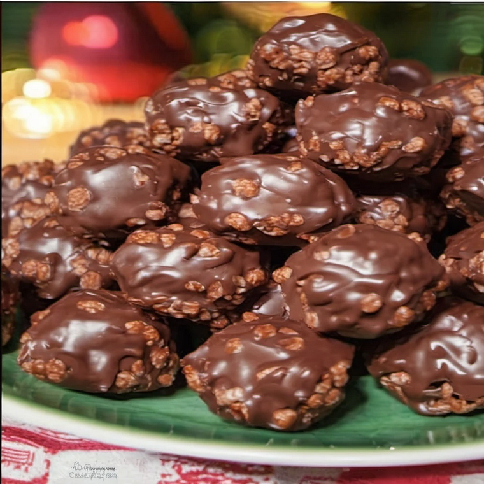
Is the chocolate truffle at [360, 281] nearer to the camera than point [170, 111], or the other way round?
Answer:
The chocolate truffle at [360, 281]
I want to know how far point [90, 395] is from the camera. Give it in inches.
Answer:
~9.8 in
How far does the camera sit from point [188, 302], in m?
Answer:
~0.238 m
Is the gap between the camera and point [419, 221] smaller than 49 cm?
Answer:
Yes
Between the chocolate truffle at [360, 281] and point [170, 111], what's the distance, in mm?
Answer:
~77 mm
